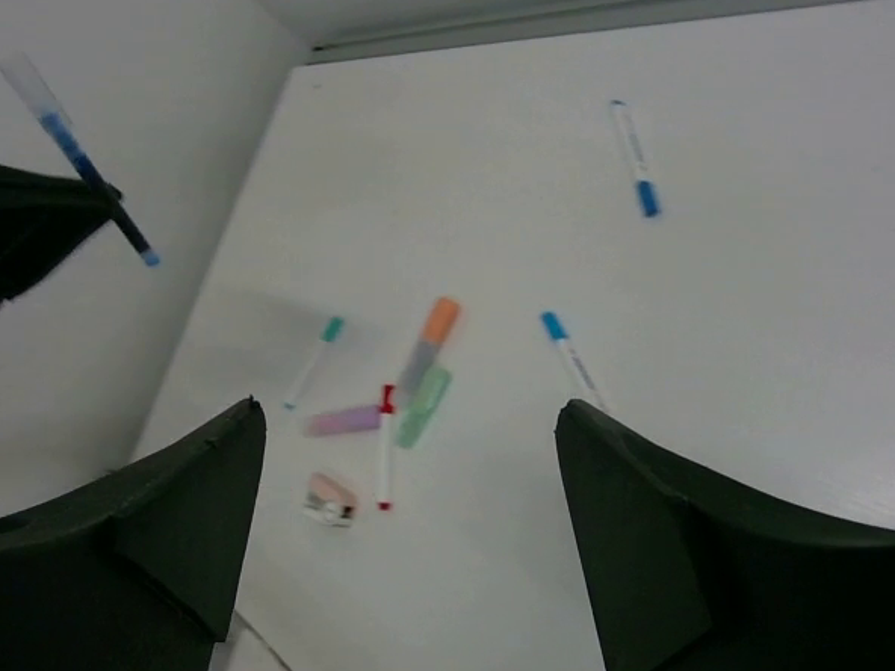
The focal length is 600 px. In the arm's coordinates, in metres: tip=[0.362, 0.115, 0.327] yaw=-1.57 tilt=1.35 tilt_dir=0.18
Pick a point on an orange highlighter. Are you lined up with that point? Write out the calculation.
Orange highlighter: pixel (443, 316)
Going straight down, the gripper lands at: (729, 520)
Error right in the picture ≈ -0.213 m
Error up in the picture ≈ 0.204 m
Picture right, in the arm's axes = (cos(yaw), sin(yaw)) = (cos(-1.57), sin(-1.57)) = (0.001, -1.000)
Picture up, in the arm's axes = (-sin(yaw), cos(yaw)) = (1.000, 0.001)
Move = error right × picture right + error up × picture up = -0.213 × (0.001, -1.000) + 0.204 × (1.000, 0.001) = (0.204, 0.213) m
New position = tip + move = (0.362, 0.115) + (0.204, 0.213) = (0.566, 0.328) m
Length of the move = √(0.204² + 0.213²) = 0.295 m
Lined up (within 0.02 m)? 0.295 ≥ 0.02, so no
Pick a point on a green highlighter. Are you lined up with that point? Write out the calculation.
Green highlighter: pixel (436, 381)
Going straight down, the gripper lands at: (729, 520)
Error right in the picture ≈ -0.228 m
Error up in the picture ≈ 0.144 m
Picture right, in the arm's axes = (cos(yaw), sin(yaw)) = (cos(-1.57), sin(-1.57)) = (0.001, -1.000)
Picture up, in the arm's axes = (-sin(yaw), cos(yaw)) = (1.000, 0.001)
Move = error right × picture right + error up × picture up = -0.228 × (0.001, -1.000) + 0.144 × (1.000, 0.001) = (0.144, 0.228) m
New position = tip + move = (0.362, 0.115) + (0.144, 0.228) = (0.506, 0.343) m
Length of the move = √(0.144² + 0.228²) = 0.270 m
Lined up (within 0.02 m)? 0.270 ≥ 0.02, so no
